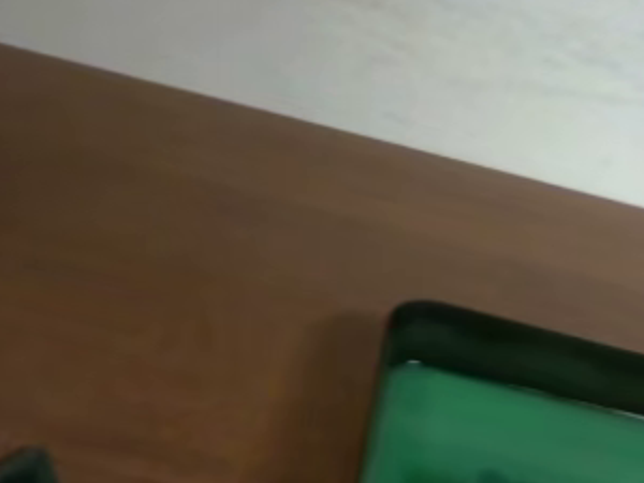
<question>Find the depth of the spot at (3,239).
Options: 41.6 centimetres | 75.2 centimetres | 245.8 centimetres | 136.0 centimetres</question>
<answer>41.6 centimetres</answer>
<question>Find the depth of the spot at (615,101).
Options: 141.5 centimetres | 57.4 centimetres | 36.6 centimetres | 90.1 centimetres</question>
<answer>57.4 centimetres</answer>
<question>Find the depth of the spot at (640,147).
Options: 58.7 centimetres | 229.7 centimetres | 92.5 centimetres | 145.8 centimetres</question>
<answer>58.7 centimetres</answer>
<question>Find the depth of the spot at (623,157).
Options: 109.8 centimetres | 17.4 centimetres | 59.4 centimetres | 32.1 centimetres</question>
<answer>59.4 centimetres</answer>
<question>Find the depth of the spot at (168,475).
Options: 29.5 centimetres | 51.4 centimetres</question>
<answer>29.5 centimetres</answer>
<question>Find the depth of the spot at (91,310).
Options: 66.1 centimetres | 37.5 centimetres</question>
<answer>37.5 centimetres</answer>
